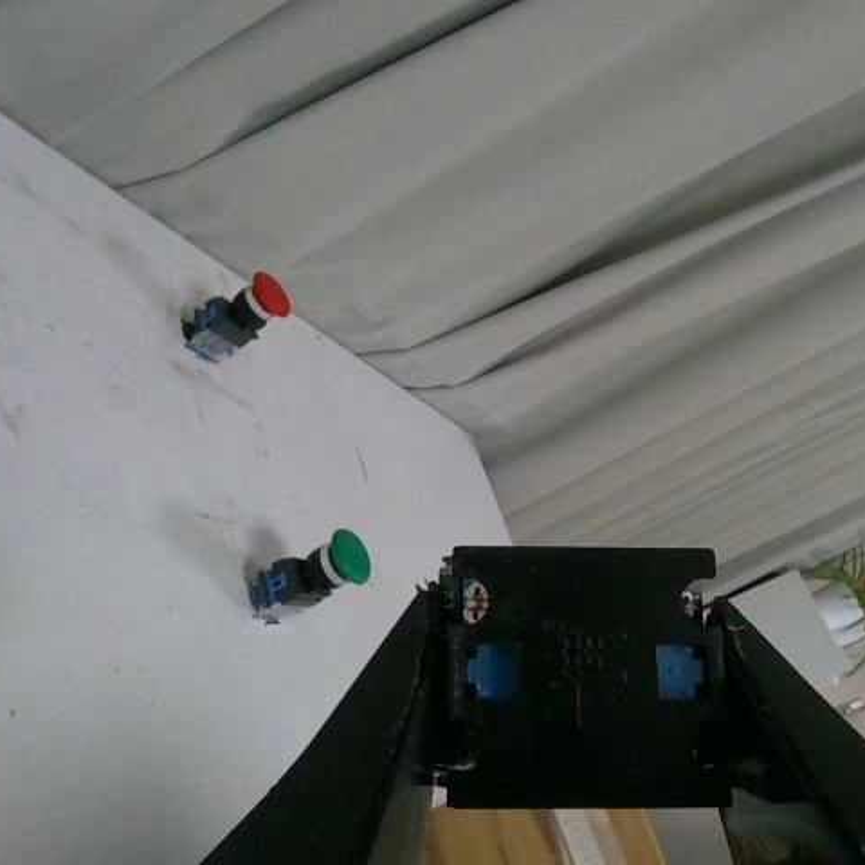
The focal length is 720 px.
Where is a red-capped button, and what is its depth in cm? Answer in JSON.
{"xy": [271, 296], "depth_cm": 53.0}
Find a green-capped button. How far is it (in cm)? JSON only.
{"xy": [346, 550], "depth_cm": 46.3}
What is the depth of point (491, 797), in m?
0.079
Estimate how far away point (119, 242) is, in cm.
51.5
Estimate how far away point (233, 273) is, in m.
0.648
